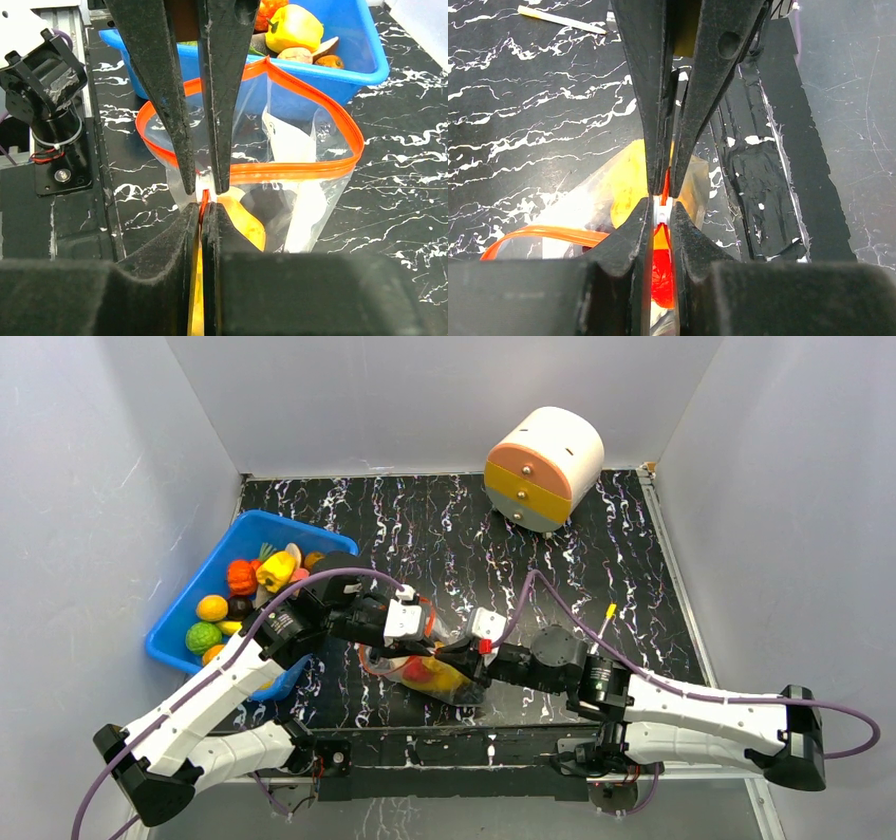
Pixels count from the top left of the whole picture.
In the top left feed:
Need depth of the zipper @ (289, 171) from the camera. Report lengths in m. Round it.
0.17 metres
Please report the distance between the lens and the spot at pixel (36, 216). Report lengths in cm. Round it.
38 centimetres
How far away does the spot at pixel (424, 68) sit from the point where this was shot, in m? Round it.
0.66 metres
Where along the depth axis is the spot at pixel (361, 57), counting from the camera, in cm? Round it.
48 centimetres
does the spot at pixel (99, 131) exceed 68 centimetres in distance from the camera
no
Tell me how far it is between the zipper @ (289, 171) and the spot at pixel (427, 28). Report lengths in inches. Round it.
30 inches
